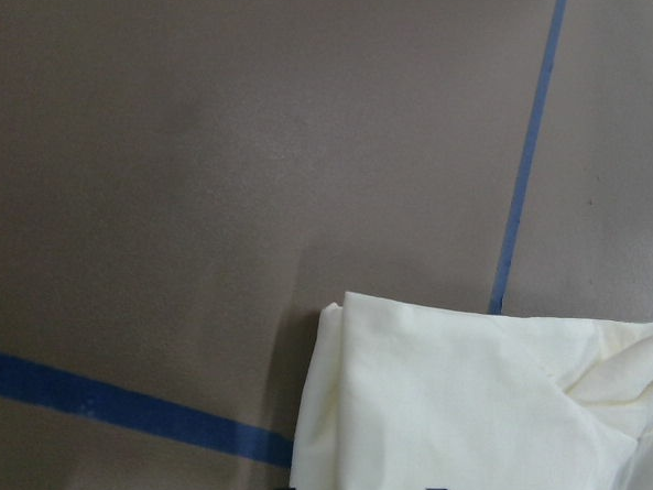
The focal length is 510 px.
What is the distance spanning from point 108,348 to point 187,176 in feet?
0.185

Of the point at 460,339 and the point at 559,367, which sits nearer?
the point at 460,339

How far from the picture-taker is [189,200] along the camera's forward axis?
6.36 inches

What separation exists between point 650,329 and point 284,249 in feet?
0.739

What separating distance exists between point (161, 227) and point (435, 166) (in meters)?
0.131

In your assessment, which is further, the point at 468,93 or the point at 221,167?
the point at 468,93

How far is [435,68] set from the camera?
0.238 m

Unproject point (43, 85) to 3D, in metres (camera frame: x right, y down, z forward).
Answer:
(-0.077, -0.043, 0.138)

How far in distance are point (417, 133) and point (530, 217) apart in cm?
9.5

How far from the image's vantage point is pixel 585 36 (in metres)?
0.332

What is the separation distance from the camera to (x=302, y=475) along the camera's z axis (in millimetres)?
177

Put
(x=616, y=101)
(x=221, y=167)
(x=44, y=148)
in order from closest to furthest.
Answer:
(x=44, y=148) < (x=221, y=167) < (x=616, y=101)

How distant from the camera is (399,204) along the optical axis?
0.218m

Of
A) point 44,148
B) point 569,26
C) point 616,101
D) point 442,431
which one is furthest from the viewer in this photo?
point 616,101

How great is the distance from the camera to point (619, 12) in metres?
0.367

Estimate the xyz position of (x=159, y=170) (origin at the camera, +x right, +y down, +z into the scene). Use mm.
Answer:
(-51, -23, 156)

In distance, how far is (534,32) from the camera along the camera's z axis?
11.54 inches

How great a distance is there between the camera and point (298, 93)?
19.0 cm

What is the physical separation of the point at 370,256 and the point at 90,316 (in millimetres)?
105

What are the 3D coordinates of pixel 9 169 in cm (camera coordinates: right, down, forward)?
(-8.2, -2.0, 13.2)

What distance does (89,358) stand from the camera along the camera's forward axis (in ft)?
0.465

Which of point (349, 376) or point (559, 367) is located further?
point (559, 367)

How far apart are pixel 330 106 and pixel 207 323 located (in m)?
0.095
